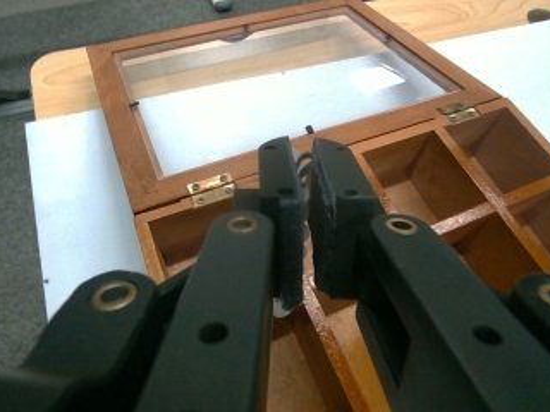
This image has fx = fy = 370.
Question: Could you tell me how far apart the spot at pixel (301, 62) and the spot at pixel (243, 102) really are?
Answer: 0.071m

Question: What's the z-distance of the spot at pixel (33, 296) from the camera?
Answer: 0.826m

Question: Relative to the camera, is the spot at pixel (243, 102) nearer than the spot at pixel (473, 217)? Return a boolean.
Answer: False

Question: For this image, is the camera closer to the spot at pixel (301, 62) or not, when compared with the spot at pixel (349, 304)? Return a boolean.
Answer: False

Question: Estimate the real-world distance between the spot at pixel (487, 146) and the spot at pixel (33, 296).
Answer: 0.920m

Question: Range to the spot at pixel (169, 187)?
Answer: 0.202m

Question: Say whether the spot at pixel (487, 146) is located less than 0.56m from the camera that shot this. Return a boolean.
Answer: True

